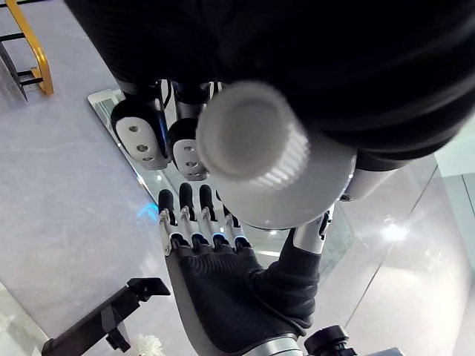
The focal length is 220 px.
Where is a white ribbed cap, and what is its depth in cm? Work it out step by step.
Location: (251, 137)
Opposite edges: (197, 126), (308, 142)
Apparent span = √((308 - 197)² + (142 - 126)²) = 112 px
Physical span ≈ 3.2 cm
Distance from the camera = focal length × physical span / apparent span = 220 × 3.2 / 112 = 6.3 cm
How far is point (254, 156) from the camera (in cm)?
6.0
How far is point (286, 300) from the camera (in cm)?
13.9
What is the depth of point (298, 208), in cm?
7.2
